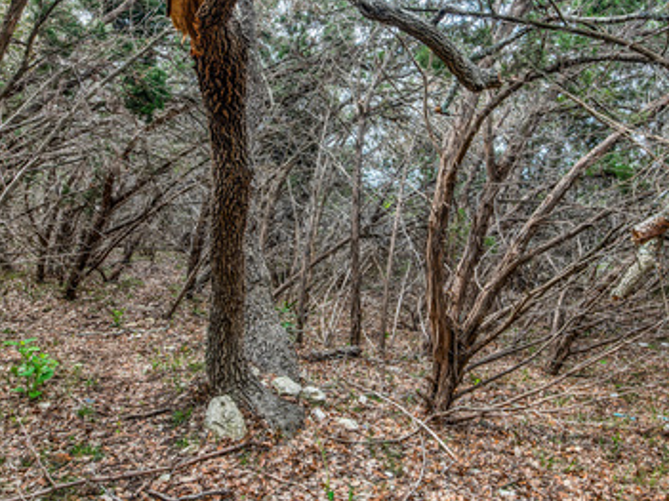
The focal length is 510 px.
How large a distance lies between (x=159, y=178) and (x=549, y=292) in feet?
20.4

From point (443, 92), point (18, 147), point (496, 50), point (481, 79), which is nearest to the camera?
point (481, 79)

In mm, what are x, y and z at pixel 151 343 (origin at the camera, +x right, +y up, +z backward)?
(-2280, -1138, -6824)

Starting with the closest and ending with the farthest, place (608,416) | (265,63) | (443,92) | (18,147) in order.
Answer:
(18,147)
(608,416)
(443,92)
(265,63)

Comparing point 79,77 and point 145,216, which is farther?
point 145,216

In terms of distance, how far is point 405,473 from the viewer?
13.6 ft

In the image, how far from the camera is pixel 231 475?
3.94 meters

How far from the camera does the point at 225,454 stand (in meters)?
4.15

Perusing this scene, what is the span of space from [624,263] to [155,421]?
403 centimetres

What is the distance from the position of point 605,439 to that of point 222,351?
364cm

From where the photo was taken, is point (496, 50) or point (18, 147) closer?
point (496, 50)

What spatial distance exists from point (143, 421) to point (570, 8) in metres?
5.91

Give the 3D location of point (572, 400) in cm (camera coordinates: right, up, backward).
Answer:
(268, -165, -562)

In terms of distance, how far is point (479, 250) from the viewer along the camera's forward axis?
4.56 meters

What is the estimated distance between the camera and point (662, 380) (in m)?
6.22

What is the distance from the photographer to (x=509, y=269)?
421cm

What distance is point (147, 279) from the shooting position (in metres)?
11.2

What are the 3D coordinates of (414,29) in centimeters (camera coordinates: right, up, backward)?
(41, 112, -243)

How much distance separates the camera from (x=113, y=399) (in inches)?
198

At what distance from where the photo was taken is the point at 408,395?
18.1 feet

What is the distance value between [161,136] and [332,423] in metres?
5.42

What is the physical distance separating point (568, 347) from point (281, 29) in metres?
6.39

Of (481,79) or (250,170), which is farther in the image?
(250,170)
